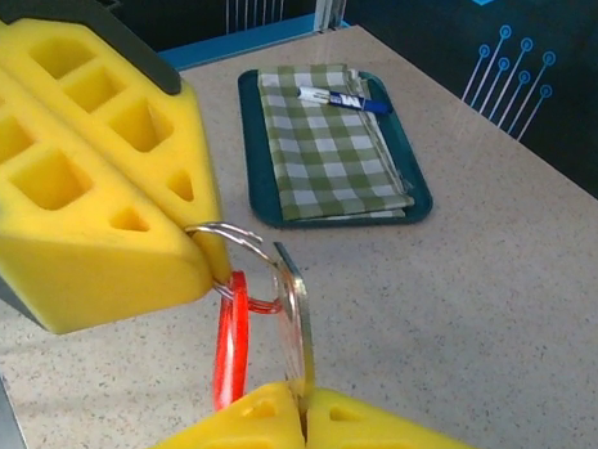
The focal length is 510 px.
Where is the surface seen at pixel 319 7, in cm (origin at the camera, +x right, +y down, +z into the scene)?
(3.8, -40.1, 92.8)

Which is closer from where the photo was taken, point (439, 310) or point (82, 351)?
point (82, 351)

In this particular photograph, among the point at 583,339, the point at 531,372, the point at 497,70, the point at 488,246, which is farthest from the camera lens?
the point at 497,70

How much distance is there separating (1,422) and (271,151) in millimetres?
403

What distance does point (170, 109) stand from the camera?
105mm

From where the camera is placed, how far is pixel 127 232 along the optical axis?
8.8 cm

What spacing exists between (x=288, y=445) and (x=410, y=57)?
2.813 feet

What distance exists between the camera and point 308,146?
0.661 metres

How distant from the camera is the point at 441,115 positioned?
2.481 feet

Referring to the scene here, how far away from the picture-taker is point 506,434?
1.457 feet

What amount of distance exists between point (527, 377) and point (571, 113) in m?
0.367

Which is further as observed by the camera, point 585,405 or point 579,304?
point 579,304

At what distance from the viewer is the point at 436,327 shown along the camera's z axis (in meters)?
0.510

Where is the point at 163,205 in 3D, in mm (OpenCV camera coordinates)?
(-25, -4, 94)

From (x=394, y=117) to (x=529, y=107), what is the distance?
0.619 ft

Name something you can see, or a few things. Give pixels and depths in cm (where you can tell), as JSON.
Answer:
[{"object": "keyring", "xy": [239, 239]}, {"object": "pen", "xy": [345, 100], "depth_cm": 71.9}, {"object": "key", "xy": [296, 324]}]

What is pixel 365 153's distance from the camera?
663 mm

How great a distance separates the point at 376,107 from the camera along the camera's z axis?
718 millimetres
